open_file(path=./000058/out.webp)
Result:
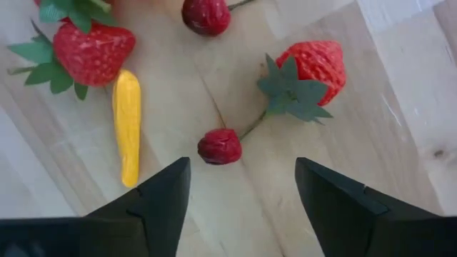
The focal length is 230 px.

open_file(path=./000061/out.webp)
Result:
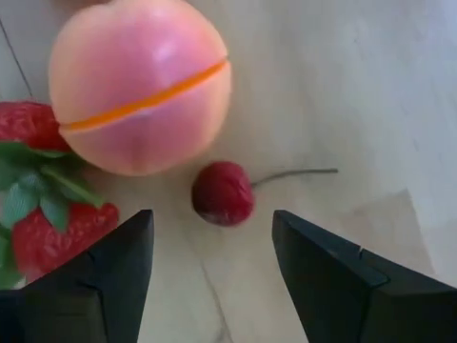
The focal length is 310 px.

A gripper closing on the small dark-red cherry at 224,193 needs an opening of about 21 mm.
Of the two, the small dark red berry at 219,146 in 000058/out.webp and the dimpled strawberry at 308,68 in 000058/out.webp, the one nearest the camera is the dimpled strawberry.
